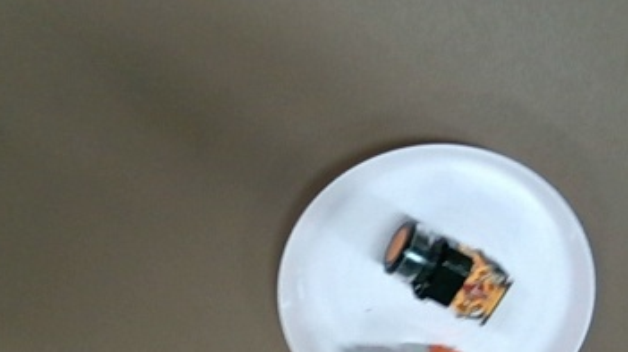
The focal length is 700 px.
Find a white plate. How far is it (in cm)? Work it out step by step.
Position in the image: (337, 297)
Edges: (278, 289), (594, 289)
Span in pixels = 594 - 278 = 316 px
Physical span ≈ 18.7 cm
Depth = focal length · physical span / span in pixels = 700 · 18.7 / 316 = 41.4 cm
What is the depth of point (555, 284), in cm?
41.0
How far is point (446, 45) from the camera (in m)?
0.388
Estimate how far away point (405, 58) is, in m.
0.392
